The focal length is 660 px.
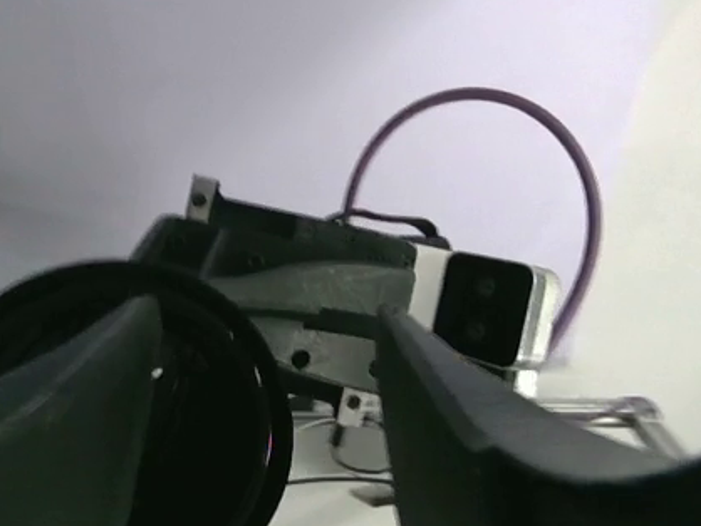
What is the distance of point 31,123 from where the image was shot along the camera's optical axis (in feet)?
2.479

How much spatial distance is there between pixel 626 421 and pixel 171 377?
943 mm

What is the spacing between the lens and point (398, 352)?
0.390 ft

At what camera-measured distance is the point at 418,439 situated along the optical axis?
0.329ft

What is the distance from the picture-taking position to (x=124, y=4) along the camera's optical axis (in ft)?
2.336

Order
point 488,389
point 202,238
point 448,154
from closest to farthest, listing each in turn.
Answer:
point 488,389, point 202,238, point 448,154

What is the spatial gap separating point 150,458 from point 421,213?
0.725m

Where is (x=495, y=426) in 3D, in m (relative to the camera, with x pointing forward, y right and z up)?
(0.079, 0.017, -0.019)

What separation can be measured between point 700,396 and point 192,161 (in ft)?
2.685

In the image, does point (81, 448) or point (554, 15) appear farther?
point (554, 15)

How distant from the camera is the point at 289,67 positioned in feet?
2.499

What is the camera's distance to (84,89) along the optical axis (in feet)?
2.447

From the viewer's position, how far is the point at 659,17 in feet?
2.611

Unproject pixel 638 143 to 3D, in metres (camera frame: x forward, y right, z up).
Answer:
(0.861, 0.364, 0.154)

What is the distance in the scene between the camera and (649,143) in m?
0.863

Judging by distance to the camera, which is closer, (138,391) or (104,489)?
(104,489)

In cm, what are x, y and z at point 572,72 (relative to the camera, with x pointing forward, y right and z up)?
(80.2, 26.5, 22.9)

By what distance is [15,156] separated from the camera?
2.528 ft

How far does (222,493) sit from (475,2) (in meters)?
0.710

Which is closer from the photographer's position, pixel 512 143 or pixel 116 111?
pixel 116 111

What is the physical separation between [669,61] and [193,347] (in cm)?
82.6

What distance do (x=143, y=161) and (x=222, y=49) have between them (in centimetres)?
17.0

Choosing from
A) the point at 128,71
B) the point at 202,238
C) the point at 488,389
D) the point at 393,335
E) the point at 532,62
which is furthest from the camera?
the point at 532,62
